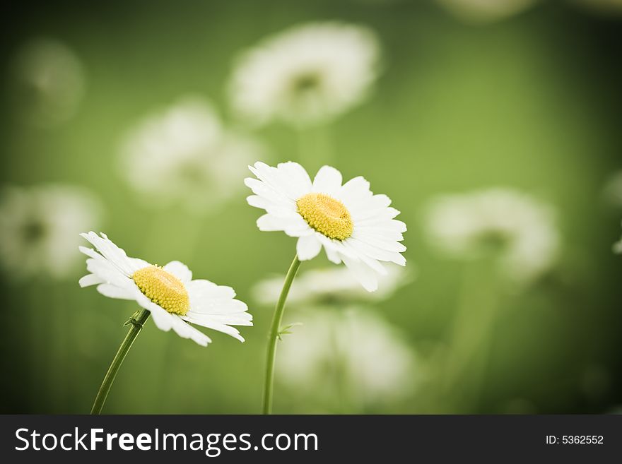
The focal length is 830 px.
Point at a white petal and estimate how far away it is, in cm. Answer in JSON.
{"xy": [172, 321], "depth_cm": 19.5}
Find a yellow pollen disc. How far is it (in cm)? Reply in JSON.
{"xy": [162, 289], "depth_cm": 20.7}
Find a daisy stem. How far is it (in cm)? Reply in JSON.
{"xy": [277, 335], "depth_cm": 21.0}
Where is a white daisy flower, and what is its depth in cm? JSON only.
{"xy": [164, 291], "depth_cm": 20.7}
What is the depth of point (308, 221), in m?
0.218
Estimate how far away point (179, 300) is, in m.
0.209
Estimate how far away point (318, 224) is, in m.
0.216
